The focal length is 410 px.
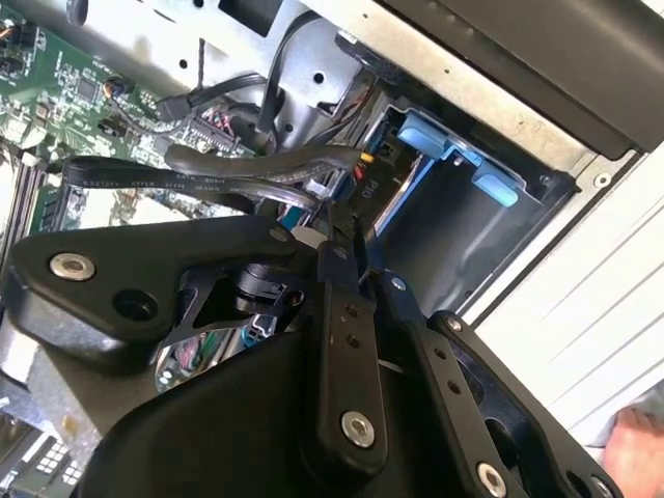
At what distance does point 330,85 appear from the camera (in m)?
0.189

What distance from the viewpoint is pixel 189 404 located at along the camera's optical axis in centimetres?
6.3

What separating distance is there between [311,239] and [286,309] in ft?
0.087

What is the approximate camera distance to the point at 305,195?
0.155m

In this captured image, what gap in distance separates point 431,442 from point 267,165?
0.108m

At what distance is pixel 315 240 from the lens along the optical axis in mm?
126

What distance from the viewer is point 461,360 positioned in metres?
0.106

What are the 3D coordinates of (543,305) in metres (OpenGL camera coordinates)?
(0.180, -0.049, -0.346)

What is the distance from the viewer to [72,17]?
14.0cm

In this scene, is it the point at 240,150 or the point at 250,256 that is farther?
the point at 240,150

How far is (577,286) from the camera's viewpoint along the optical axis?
33.5 cm

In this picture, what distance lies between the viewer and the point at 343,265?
11.4 cm

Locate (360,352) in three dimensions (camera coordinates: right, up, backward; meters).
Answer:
(0.006, -0.021, -0.081)

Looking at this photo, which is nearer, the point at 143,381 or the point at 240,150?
the point at 143,381

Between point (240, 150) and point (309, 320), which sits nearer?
point (309, 320)

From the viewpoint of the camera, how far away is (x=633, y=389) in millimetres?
384

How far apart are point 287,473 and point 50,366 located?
0.131ft

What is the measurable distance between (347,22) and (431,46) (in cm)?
2.5

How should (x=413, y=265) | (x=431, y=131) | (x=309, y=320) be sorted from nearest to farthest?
(x=309, y=320) → (x=431, y=131) → (x=413, y=265)

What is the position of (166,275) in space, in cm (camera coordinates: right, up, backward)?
(-3.1, -0.5, -7.8)

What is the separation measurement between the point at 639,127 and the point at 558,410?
1.210ft

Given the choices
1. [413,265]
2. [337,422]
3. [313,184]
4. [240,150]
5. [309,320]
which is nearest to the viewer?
[337,422]

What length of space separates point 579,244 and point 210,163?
0.296 metres
